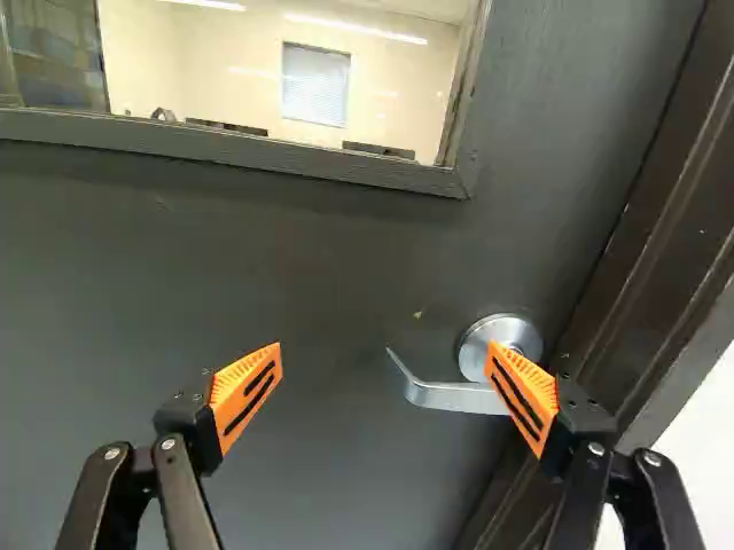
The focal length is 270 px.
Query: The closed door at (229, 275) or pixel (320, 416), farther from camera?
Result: Of the pair the closed door at (229, 275) and pixel (320, 416), the one farther out is pixel (320, 416).
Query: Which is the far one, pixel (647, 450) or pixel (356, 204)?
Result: Of the two, pixel (647, 450) and pixel (356, 204), the farther is pixel (356, 204).
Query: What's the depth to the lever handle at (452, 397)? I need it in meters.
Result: The estimated depth of the lever handle at (452, 397) from the camera is 0.223 metres.
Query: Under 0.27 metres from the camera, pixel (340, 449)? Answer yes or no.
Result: No
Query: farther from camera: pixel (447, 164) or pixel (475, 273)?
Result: Given pixel (447, 164) and pixel (475, 273), the farther one from the lens is pixel (475, 273).
